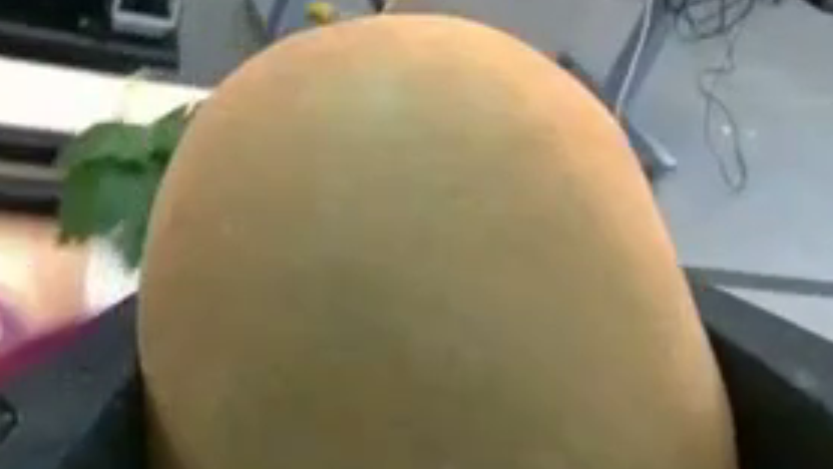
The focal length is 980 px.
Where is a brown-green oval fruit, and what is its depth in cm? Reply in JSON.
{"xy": [446, 455], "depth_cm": 7.2}
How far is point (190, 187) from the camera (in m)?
0.084
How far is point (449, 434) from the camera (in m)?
0.072
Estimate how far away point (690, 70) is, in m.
3.807
